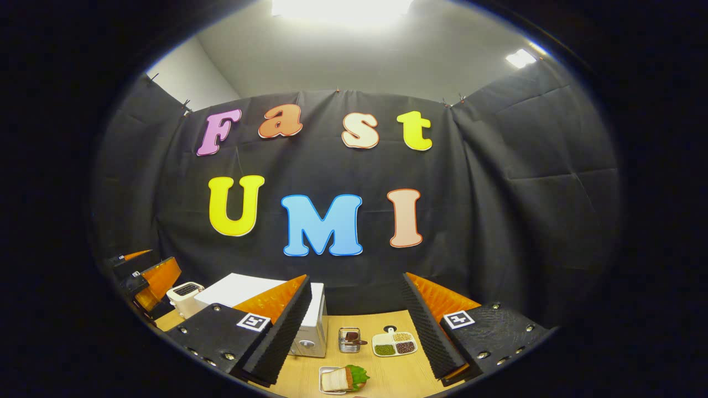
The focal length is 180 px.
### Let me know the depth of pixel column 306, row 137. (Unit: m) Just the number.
0.746

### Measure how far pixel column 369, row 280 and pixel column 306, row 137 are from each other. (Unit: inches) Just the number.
31.0

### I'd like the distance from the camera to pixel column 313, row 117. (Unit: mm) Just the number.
762

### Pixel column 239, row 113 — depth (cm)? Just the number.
68.9

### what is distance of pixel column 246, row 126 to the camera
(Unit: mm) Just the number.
696

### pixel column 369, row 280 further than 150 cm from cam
no

